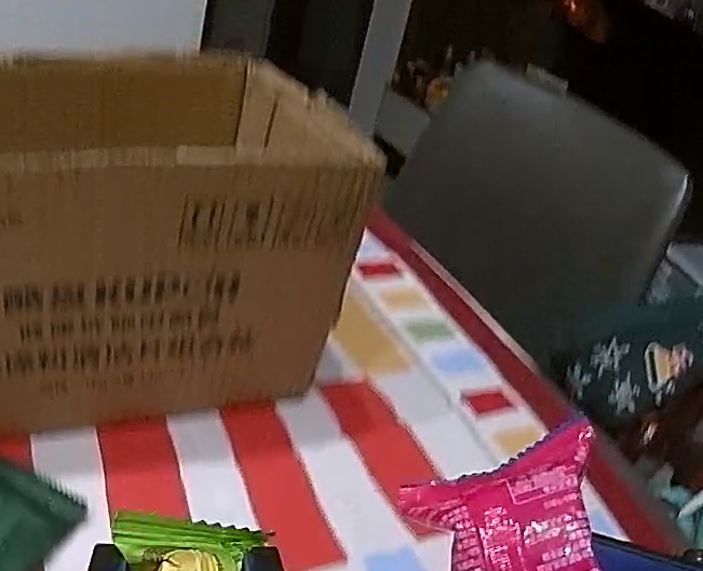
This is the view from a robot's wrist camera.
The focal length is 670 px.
Prompt: What's the z-distance of the open cardboard box at <85, 259> from the camera? Measure in millimetres. Roughly is fine.
Response: 241

Prompt: Given the spot at <475, 330> and the spot at <505, 37>, return the one farther from the camera.
Response: spot at <505, 37>

Prompt: Out of the spot at <580, 362> and the spot at <393, 234>, which one is the farther away?
Response: spot at <580, 362>

Prompt: In the actual world, the open cardboard box at <85, 259> is how far from the spot at <592, 375>? Measure in millimetres. Roughly is fine.
Response: 580

Prompt: Which is more close to camera, the spot at <188, 112> or the spot at <568, 280>?
Response: spot at <188, 112>

Prompt: Where along the depth axis is the spot at <592, 375>, counting from the camera? Measure in millimetres. Roughly is fine.
Response: 682

Prompt: How much distance lies between the spot at <188, 112> and the spot at <568, 280>, point to point? Measure in millimetres. Roughly is fine.
Response: 549

Prompt: Checking: how far is the spot at <393, 234> from the spot at <475, 330>? Measure in millimetres. Roughly is fine.
Response: 133

